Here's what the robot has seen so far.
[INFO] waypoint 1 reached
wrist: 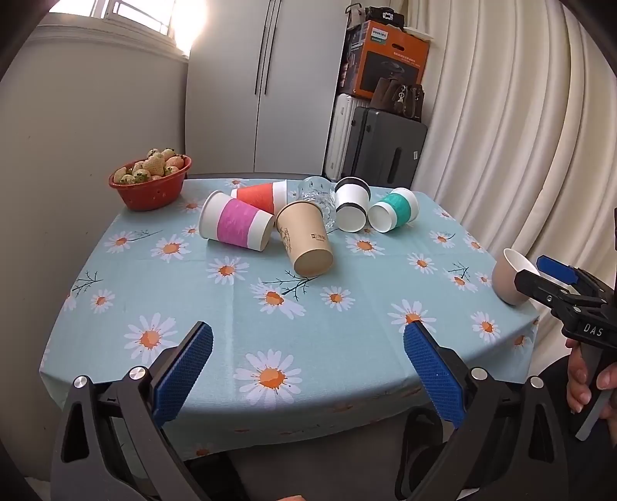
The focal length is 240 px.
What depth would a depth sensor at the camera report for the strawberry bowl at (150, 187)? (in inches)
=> Roughly 13.4 in.
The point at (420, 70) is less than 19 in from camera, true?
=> No.
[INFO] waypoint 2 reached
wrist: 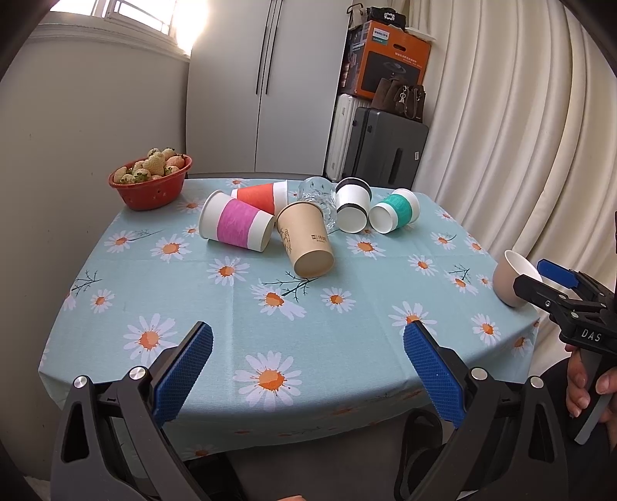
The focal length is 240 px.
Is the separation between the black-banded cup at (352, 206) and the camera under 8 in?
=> No.
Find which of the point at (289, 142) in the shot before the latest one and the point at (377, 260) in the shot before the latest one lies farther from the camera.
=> The point at (289, 142) in the shot before the latest one.
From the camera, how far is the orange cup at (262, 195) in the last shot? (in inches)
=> Roughly 14.1 in.
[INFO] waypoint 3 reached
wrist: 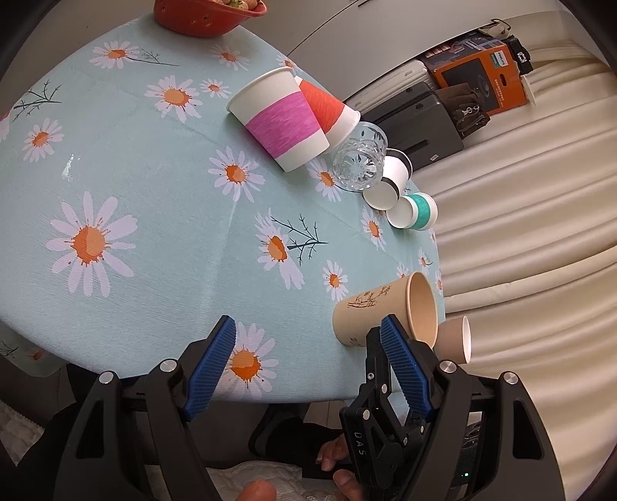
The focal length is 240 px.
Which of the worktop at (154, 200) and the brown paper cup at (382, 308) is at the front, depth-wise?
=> The worktop.
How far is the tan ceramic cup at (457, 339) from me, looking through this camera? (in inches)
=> Roughly 14.3 in.
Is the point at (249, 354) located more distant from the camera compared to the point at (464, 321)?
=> No.
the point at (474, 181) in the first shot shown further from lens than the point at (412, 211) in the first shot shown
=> Yes.
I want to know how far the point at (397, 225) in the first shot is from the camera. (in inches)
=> Roughly 16.6 in.
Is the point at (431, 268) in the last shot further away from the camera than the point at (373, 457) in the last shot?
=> Yes.
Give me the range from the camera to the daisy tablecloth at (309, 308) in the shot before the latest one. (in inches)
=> Roughly 10.7 in.
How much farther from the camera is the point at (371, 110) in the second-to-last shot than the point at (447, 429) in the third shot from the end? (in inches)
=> 23.9 in.
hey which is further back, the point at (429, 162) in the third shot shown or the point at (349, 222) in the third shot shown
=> The point at (429, 162) in the third shot shown.
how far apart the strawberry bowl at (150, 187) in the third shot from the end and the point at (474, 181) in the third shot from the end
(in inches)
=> Roughly 48.5 in.
